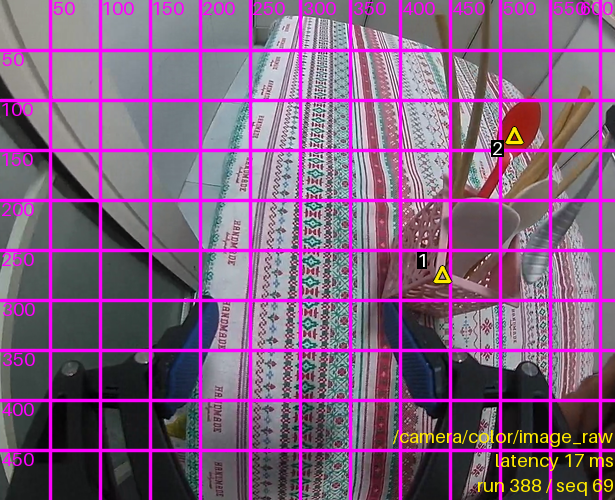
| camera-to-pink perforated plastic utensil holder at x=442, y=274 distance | 146 mm |
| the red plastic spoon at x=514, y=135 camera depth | 130 mm |
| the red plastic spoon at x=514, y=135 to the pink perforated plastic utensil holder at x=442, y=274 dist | 102 mm |
